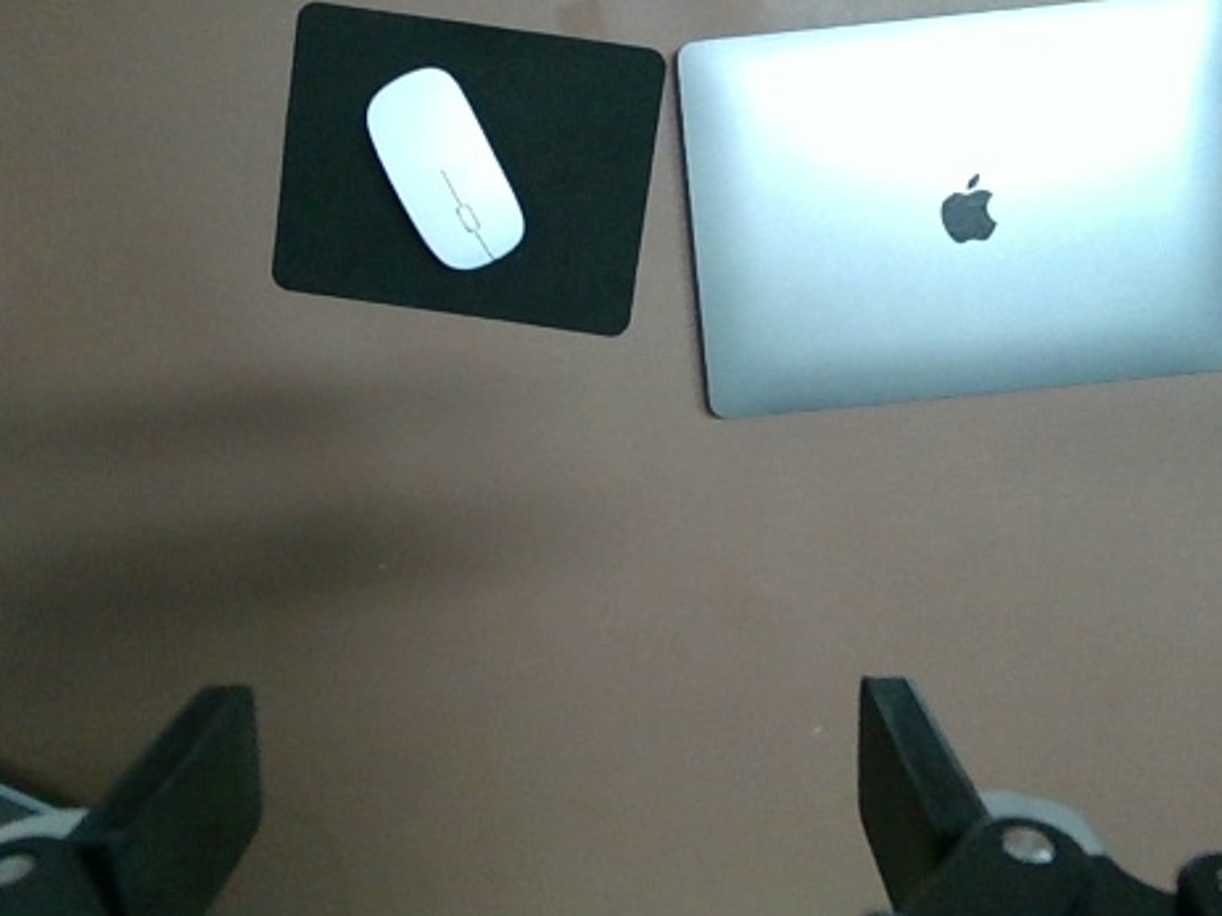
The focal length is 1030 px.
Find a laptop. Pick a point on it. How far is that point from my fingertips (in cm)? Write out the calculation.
Where the fingertips would meet: at (564, 704), depth ≈ 16.4 cm
Laptop: at (946, 207), depth ≈ 56.6 cm
Ahead = object depth − fingertip depth = 56.6 − 16.4 = 40.2 cm
Right of the fingertips ≈ 18.6 cm
Down from the fingertips ≈ -12.3 cm
Straight-line distance = √(ahead² + right² + down²) = √(40.2² + 18.6² + (-12.3)²) = 46.0 cm
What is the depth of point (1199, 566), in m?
0.598
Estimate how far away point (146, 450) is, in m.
0.600
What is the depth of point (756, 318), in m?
0.577
